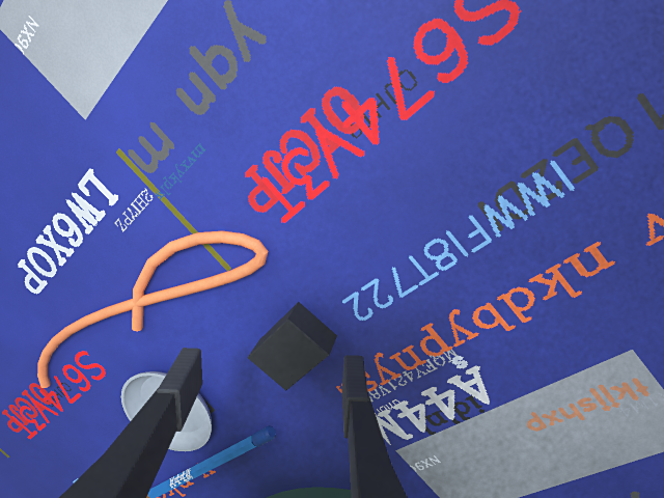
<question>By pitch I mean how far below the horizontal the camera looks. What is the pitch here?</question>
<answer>About 62°.</answer>
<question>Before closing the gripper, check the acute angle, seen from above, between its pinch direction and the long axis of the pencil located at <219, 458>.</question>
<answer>About 45°.</answer>
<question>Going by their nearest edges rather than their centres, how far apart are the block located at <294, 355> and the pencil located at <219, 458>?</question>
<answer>About 0.043 m.</answer>
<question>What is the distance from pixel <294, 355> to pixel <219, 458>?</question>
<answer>About 0.105 m.</answer>
